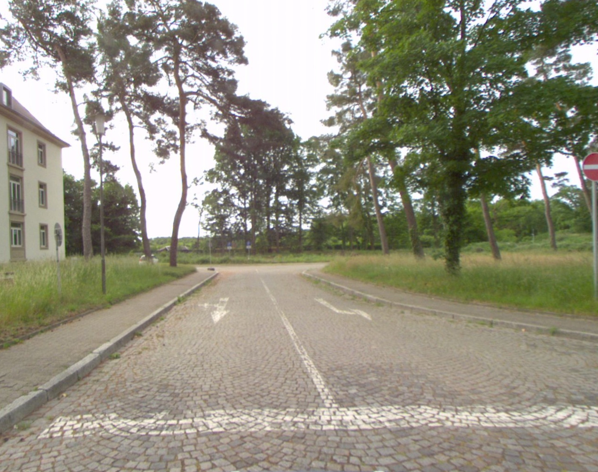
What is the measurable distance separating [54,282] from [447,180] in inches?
487

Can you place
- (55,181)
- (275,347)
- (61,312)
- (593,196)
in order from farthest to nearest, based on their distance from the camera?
(593,196)
(55,181)
(61,312)
(275,347)

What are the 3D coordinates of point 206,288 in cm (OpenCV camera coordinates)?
(-453, 248, 1961)

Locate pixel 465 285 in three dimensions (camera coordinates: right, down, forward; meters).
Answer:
(4.63, 1.46, 13.04)

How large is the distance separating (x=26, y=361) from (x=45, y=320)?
9.58 ft

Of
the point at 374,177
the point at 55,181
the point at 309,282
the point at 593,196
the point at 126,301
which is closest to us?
the point at 126,301

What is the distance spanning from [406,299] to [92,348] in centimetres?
982

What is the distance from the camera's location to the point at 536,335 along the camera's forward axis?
8521mm

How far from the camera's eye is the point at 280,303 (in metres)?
13.3

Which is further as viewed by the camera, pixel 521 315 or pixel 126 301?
pixel 126 301

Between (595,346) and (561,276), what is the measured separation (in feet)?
11.7

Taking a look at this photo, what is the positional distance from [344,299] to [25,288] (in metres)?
10.2

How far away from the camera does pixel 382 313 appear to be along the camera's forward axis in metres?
12.0

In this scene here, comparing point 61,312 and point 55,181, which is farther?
point 55,181

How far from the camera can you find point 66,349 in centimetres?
665

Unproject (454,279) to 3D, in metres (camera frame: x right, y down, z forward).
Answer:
(4.54, 1.35, 13.67)

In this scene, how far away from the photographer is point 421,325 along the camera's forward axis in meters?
9.83

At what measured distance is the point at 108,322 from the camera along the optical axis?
362 inches

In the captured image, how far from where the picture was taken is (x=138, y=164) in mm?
34427

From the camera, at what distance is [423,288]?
14.7 metres

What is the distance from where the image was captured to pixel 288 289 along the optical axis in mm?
18867

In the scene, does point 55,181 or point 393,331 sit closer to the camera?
point 393,331

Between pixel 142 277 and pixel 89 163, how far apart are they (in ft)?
19.9
